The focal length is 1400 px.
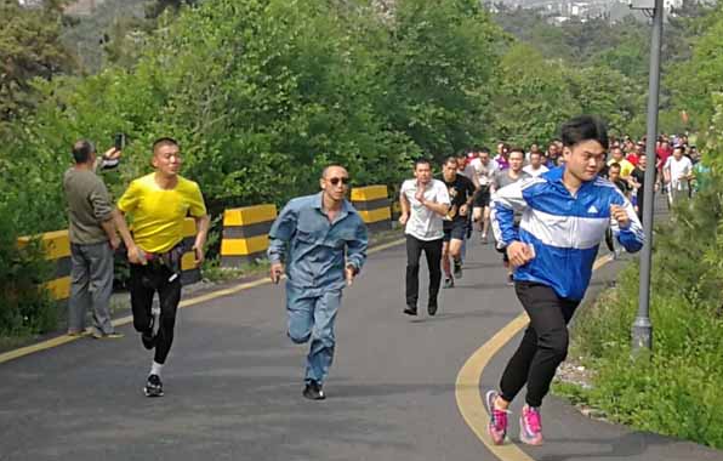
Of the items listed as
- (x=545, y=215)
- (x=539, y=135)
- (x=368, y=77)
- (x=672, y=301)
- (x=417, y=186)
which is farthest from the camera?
(x=539, y=135)

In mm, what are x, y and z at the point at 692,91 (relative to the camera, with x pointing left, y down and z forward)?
(-12212, -5131, 51675)

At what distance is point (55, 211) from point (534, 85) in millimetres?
64179

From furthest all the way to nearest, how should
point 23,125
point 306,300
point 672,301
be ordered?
point 23,125 > point 672,301 > point 306,300

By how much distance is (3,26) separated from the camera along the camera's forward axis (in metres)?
52.8

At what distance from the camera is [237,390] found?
10243mm

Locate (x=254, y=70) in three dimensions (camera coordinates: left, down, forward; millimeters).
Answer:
(1771, -2631, 23079)

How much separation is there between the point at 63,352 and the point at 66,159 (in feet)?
22.0

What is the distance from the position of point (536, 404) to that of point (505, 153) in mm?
23247

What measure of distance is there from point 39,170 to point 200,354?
20.2 feet

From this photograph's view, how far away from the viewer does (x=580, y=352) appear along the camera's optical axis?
12.1 m

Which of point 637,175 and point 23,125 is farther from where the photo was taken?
point 637,175

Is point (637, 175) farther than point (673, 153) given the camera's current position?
No

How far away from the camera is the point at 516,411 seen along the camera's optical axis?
31.6 feet

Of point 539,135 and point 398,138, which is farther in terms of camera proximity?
point 539,135

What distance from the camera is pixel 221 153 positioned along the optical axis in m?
21.8

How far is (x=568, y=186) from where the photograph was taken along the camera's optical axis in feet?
26.7

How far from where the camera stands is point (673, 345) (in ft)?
35.8

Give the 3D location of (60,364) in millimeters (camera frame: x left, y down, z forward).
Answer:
(2410, 1072, 11190)

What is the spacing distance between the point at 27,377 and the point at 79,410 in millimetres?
1402

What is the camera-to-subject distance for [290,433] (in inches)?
343

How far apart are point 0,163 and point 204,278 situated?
3.03m

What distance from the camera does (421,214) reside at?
15218 millimetres
